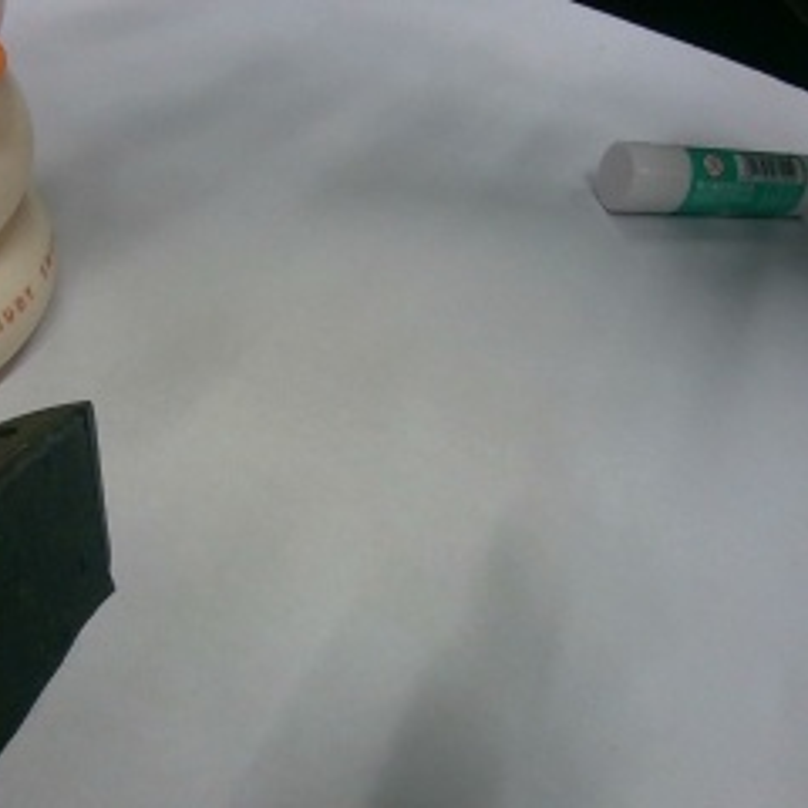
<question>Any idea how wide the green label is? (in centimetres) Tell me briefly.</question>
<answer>Approximately 2 cm.</answer>
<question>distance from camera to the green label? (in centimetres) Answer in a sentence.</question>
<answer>That's 28 cm.</answer>
